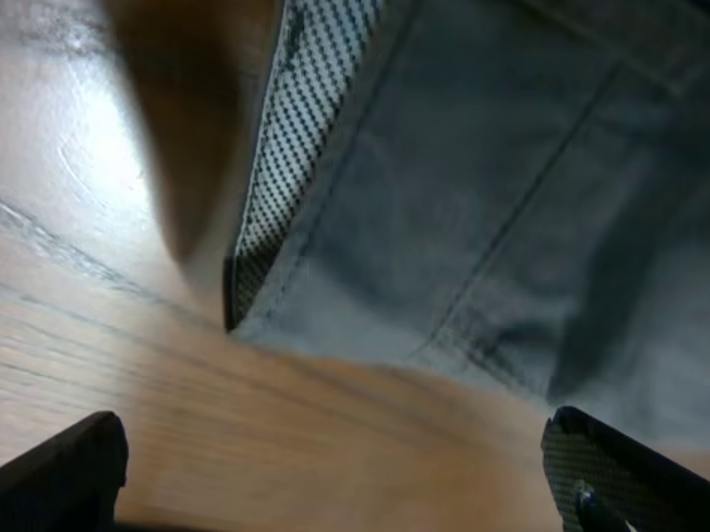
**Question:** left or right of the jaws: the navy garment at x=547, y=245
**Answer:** right

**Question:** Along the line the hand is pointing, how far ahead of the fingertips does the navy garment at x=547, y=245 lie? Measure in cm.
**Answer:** 2 cm

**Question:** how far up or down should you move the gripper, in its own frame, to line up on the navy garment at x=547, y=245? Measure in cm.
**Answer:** up by 3 cm

